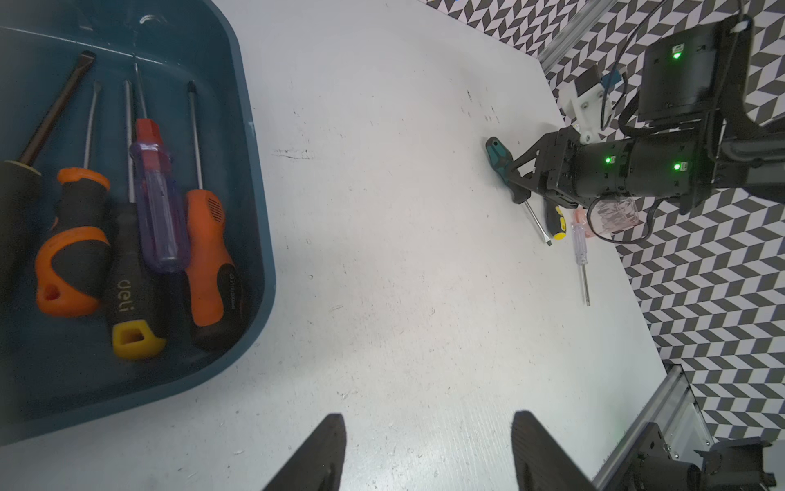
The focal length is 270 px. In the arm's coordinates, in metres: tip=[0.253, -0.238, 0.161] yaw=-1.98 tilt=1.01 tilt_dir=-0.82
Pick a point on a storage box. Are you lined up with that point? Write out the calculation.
Storage box: pixel (259, 220)
Spot straight below the gripper: (310, 402)
Error right in the image ~ -0.059 m
Error up in the image ~ 0.096 m
Image right, in the arm's axes = (cos(yaw), sin(yaw)) = (cos(-1.98), sin(-1.98)) = (-0.398, -0.917)
Image up, in the arm's axes = (-sin(yaw), cos(yaw)) = (0.917, -0.398)
Move = error right * image right + error up * image up = -0.059 * (-0.398, -0.917) + 0.096 * (0.917, -0.398) = (0.112, 0.016) m
New position = tip + move = (0.253, -0.238) + (0.112, 0.016) = (0.365, -0.222) m
Distance to move = sqrt(0.112**2 + 0.016**2) = 0.113 m
Lined up (within 0.02 m)? 0.113 >= 0.02, so no
